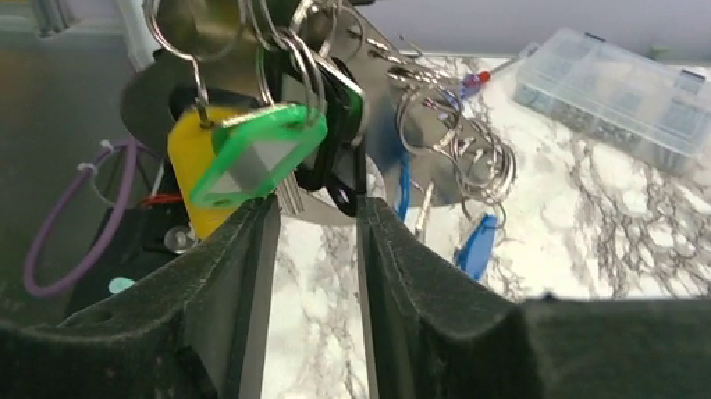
How should I move, left or right, to get my gripper in line with the green tag seen at x=262, y=145?
a: left
b: right
a

